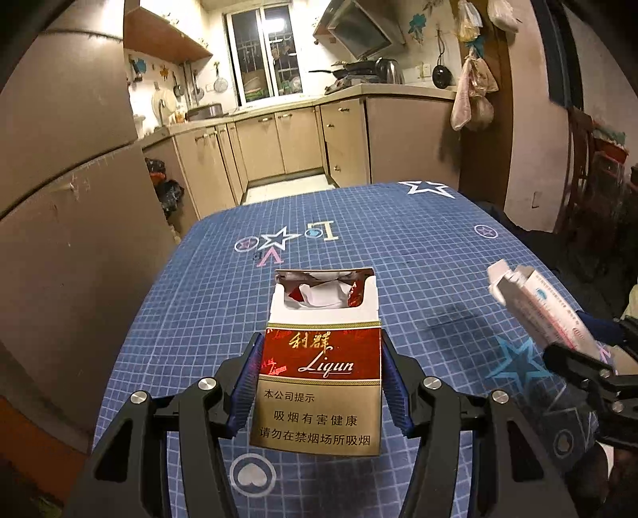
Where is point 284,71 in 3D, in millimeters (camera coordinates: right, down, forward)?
(-398, -2319, 2129)

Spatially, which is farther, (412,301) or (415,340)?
(412,301)

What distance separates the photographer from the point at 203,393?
70 mm

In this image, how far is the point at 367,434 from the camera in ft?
0.26

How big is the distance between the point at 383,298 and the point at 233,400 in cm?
20.4

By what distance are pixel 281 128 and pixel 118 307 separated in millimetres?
2261

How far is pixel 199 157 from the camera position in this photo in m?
1.05

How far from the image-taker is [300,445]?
82 millimetres

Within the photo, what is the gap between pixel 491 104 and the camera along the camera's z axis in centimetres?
63.4

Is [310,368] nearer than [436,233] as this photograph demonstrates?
Yes

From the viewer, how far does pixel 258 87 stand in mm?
2189

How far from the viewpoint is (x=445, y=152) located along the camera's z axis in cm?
98.3

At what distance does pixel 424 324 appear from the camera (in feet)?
0.71

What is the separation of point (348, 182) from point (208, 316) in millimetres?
1360

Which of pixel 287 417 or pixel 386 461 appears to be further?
pixel 386 461

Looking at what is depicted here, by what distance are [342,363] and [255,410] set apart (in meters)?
0.04

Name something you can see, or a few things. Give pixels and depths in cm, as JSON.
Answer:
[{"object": "blue grid tablecloth", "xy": [419, 279], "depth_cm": 26.5}]

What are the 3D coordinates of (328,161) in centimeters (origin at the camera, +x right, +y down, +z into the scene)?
(8.6, -94.3, 196.4)
